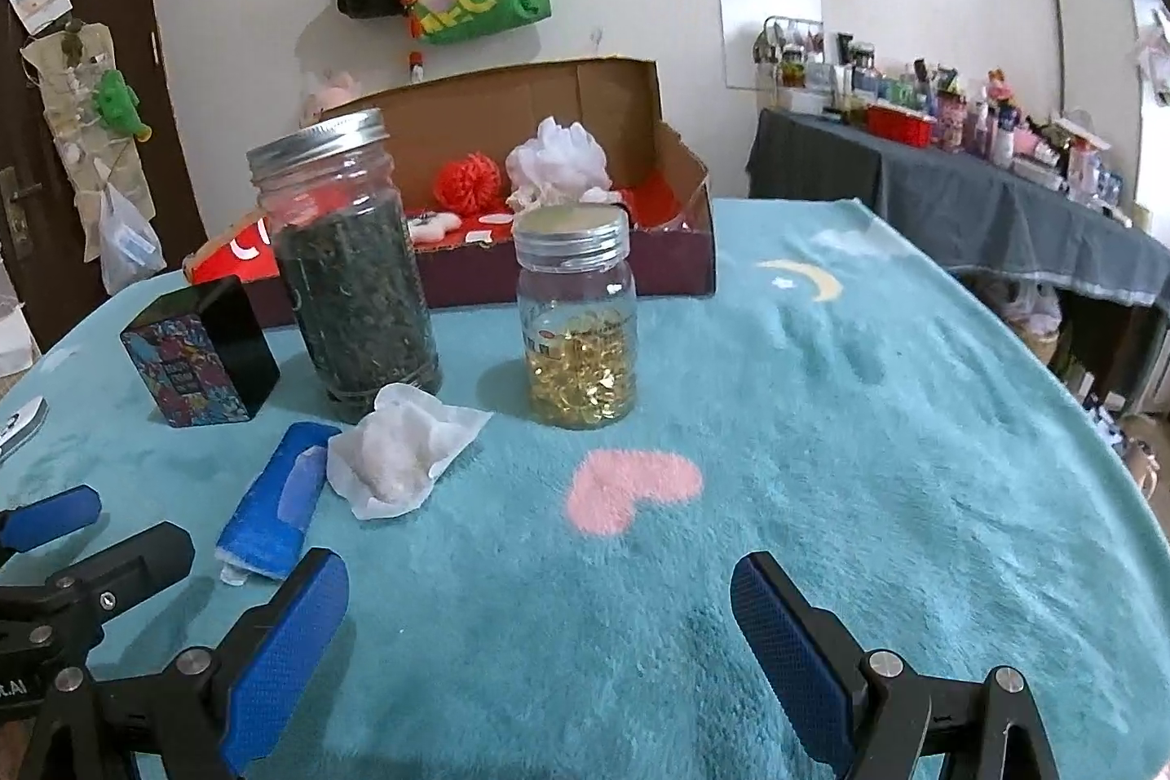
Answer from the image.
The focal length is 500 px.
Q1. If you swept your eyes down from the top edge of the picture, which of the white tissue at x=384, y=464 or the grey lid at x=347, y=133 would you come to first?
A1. the grey lid

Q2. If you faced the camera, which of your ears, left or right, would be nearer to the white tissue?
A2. right

